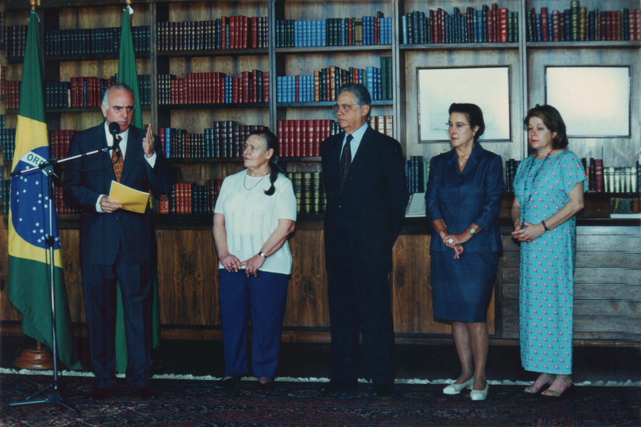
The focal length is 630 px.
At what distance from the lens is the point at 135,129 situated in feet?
10.8

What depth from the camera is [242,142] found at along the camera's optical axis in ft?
15.7

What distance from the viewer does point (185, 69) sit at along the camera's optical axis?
5137mm

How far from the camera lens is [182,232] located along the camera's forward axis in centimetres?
427

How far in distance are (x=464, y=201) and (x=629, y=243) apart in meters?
1.25

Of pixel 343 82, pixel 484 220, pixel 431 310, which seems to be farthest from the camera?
pixel 343 82

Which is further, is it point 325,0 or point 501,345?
point 325,0

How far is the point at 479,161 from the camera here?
3232 millimetres

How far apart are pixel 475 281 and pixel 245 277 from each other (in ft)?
3.99

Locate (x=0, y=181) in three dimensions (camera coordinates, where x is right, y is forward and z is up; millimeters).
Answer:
(-2450, 4809, 247)

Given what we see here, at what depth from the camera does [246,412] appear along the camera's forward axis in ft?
9.77

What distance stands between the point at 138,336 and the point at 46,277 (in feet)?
2.96

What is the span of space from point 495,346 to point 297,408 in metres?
1.59

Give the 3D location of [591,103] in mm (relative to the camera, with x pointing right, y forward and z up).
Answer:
(2117, 4898, 859)

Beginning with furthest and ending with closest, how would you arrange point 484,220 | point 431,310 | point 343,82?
point 343,82 → point 431,310 → point 484,220

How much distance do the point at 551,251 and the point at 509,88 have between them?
2.13m

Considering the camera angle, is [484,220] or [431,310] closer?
[484,220]

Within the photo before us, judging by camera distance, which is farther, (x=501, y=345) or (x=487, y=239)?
(x=501, y=345)

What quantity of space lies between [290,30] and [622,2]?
8.27 ft

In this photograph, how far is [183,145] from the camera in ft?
15.9

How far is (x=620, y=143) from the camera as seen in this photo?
16.0ft

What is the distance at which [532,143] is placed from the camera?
10.6 feet

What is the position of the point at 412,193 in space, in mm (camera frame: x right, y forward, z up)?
(683, 4672, 152)
